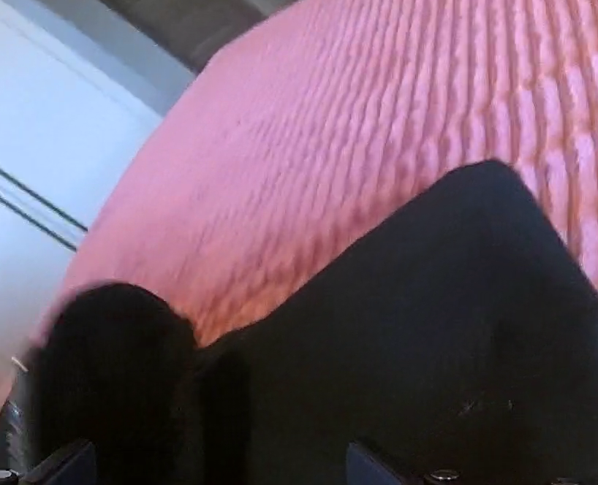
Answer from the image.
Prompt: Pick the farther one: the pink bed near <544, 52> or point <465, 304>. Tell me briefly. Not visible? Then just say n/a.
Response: The farther one is the pink bed near <544, 52>.

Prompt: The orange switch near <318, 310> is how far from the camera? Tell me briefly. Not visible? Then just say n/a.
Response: n/a

